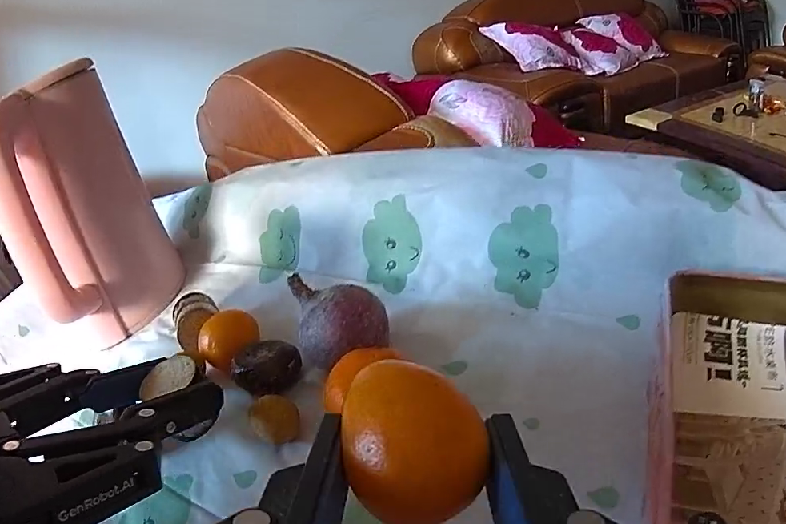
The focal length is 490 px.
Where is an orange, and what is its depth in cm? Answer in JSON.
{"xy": [414, 438], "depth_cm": 9.7}
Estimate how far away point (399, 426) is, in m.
0.10
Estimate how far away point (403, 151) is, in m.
0.35
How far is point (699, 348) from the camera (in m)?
0.21
